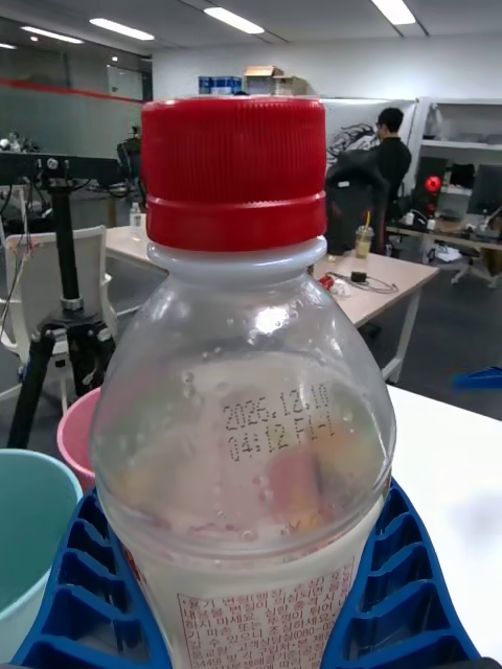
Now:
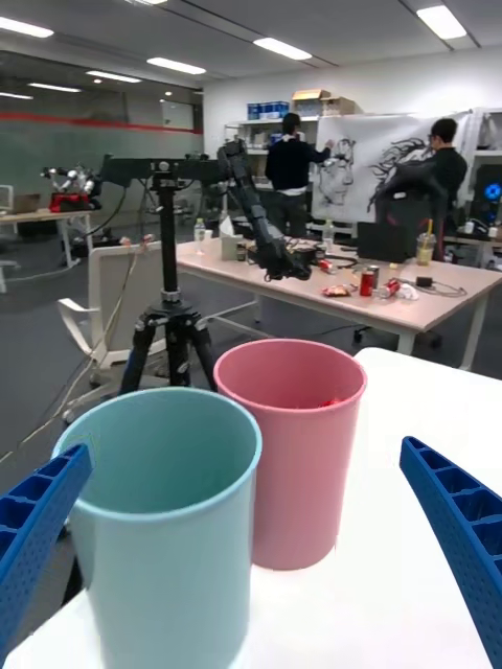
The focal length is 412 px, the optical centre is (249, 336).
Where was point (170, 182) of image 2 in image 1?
[61, 181]
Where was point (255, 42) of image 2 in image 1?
[206, 11]
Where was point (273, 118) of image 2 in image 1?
[225, 94]
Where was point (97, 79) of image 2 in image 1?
[34, 37]
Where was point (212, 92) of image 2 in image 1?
[162, 61]
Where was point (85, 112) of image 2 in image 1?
[19, 73]
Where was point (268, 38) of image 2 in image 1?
[219, 8]
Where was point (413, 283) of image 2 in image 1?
[348, 278]
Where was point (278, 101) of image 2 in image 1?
[230, 76]
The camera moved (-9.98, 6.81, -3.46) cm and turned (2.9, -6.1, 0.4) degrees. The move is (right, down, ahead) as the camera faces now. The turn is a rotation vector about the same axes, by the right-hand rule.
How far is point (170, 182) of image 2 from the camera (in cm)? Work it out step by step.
In image 1: (61, 181)
Lens distortion: small
Corrected for the turn = (61, 181) rotated by (-2.9, 6.1, -0.4) degrees = (113, 211)
Parallax in x = 113 - 170 = -57 px
Pixels from centre = 113 - 249 = -136 px
Depth = (focal length * move right - pixels from centre * move ahead) / parallax = (412 * (-9.98) - (-136) * (-3.46)) / (-57) = (-4111.76 - 470.56) / (-57) = -4582.32 / (-57) = 80.4 cm
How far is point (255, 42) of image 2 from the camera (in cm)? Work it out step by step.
In image 1: (206, 11)
Lens distortion: small
Corrected for the turn = (206, 11) rotated by (-2.9, 6.1, -0.4) degrees = (249, 45)
Parallax in x = 249 - 255 = -6 px, too small to triangulate
Depth by eye ≈ 561.6 cm
